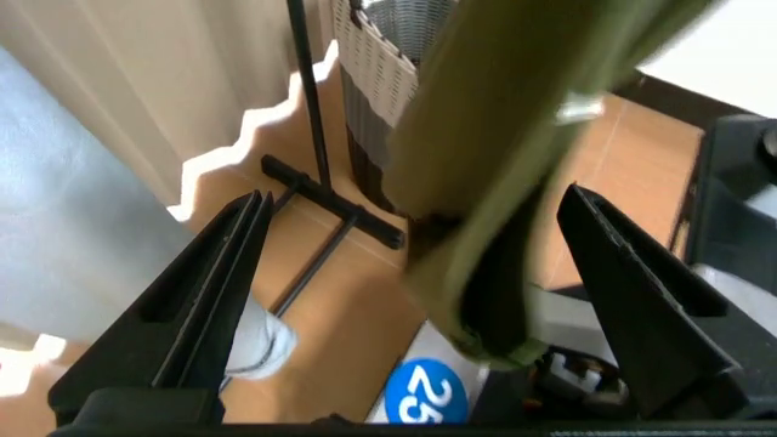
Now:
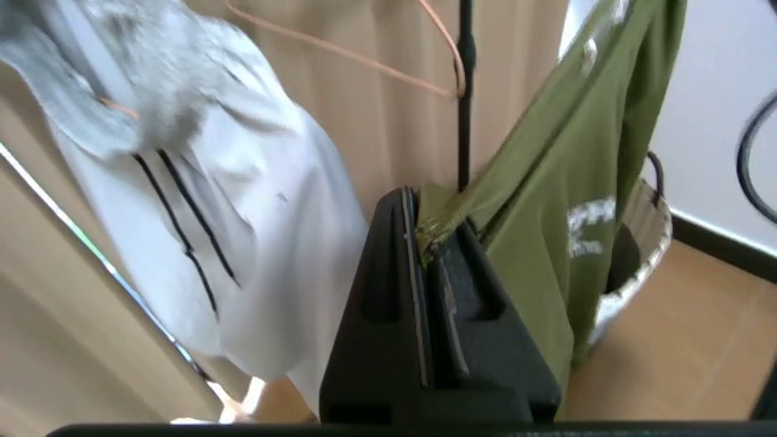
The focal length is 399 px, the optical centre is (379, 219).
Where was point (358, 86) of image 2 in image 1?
out of view
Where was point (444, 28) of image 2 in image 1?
out of view
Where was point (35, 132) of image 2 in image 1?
out of view
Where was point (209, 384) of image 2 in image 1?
out of view
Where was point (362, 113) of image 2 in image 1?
out of view
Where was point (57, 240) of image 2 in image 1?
out of view
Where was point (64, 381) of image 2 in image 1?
out of view
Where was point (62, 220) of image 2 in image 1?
out of view
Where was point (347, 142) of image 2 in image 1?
out of view
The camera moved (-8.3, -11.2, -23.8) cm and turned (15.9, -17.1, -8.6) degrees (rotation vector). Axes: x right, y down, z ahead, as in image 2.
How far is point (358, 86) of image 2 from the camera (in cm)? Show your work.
Same point in image 1: out of view, so can't triangulate
Estimated depth: about 83.0 cm
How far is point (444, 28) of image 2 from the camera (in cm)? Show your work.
Same point in image 1: out of view, so can't triangulate
Estimated depth: about 89.2 cm
